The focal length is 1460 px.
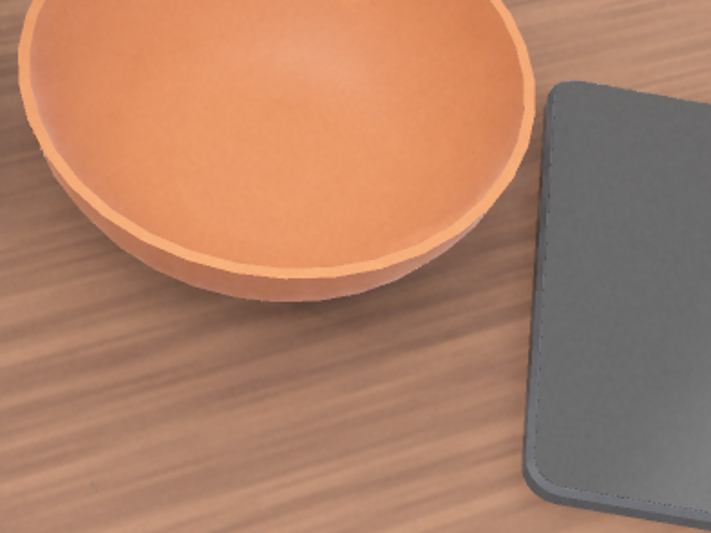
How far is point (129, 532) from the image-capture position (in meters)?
0.367

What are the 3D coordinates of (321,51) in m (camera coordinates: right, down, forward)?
(-0.011, -0.067, 0.454)

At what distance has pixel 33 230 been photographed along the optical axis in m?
0.415

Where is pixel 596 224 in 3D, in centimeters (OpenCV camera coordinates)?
(7.1, -1.2, 43.3)

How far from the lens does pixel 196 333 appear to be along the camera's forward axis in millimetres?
403

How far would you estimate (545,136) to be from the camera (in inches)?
17.82

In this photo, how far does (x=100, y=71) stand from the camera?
0.426 meters

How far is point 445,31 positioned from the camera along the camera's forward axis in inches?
17.23

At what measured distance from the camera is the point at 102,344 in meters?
0.397

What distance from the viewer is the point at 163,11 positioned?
441mm

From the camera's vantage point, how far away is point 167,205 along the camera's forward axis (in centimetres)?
42.0
